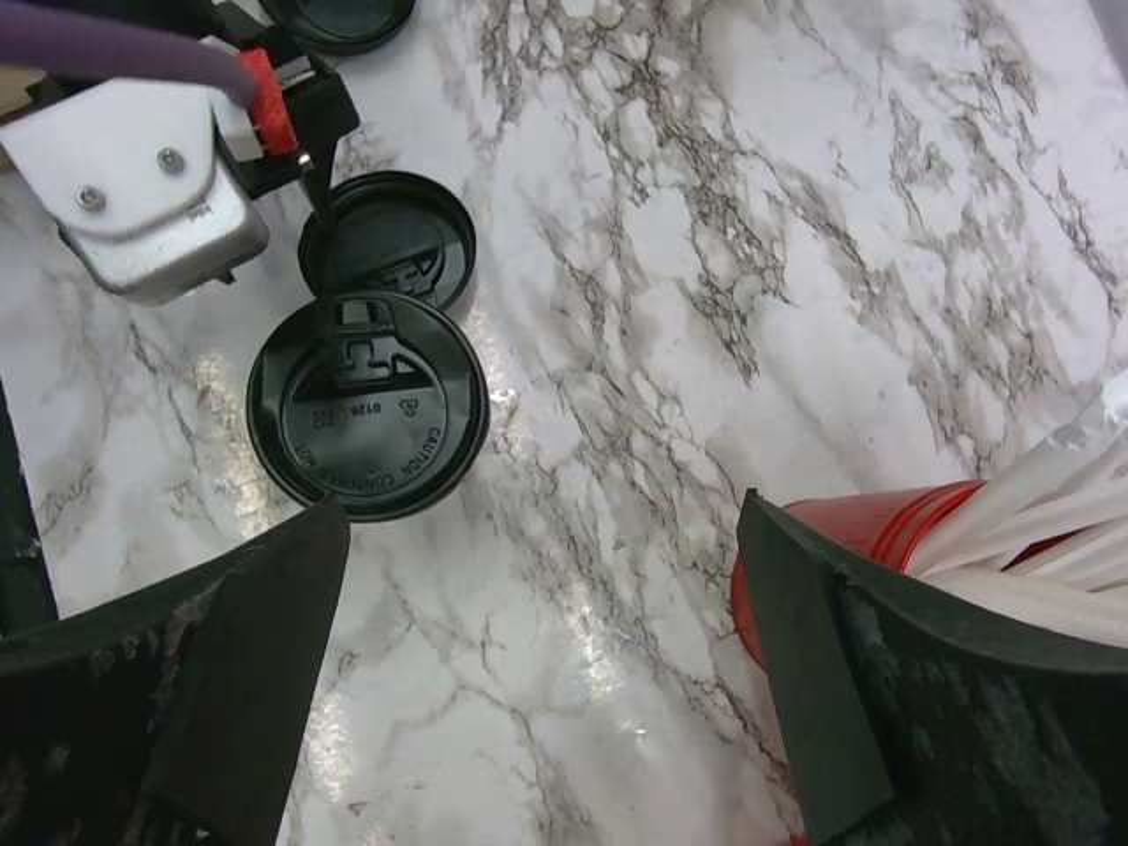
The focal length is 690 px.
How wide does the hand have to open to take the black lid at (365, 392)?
roughly 8.6 centimetres
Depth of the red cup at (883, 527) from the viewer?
roughly 27.8 centimetres
